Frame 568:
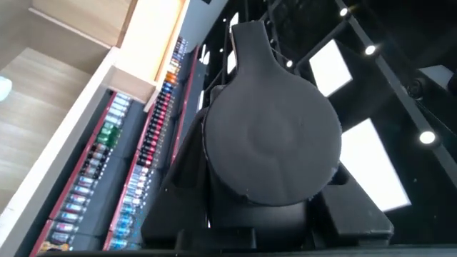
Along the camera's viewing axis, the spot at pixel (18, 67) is 680 millimetres out.
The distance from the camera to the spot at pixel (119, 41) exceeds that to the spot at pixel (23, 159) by 171 millimetres.
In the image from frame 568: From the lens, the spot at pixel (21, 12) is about 651 millimetres away.
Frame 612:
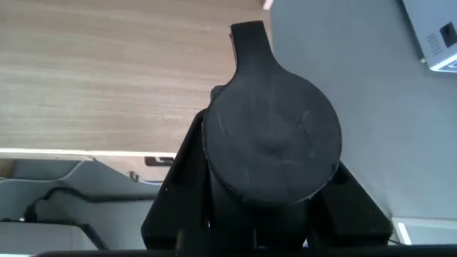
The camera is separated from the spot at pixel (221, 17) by 502 millimetres.
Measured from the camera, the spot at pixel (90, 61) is 401 millimetres away.
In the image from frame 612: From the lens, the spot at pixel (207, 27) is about 483 millimetres away.
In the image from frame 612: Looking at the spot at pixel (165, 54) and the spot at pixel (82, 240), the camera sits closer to the spot at pixel (165, 54).
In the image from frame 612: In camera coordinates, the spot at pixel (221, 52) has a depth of 472 millimetres.
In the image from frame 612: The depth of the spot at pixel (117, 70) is 407 millimetres.
